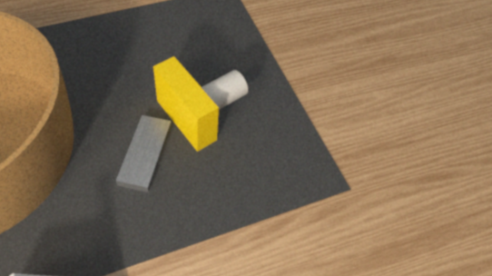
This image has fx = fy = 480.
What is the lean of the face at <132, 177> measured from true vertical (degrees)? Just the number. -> 90
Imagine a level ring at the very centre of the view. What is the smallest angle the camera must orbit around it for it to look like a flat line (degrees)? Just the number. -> 57
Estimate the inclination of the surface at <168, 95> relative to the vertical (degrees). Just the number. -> 0
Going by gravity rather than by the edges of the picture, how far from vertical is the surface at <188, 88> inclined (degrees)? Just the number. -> 90
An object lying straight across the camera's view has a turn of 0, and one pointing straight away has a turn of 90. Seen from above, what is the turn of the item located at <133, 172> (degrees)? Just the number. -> 79
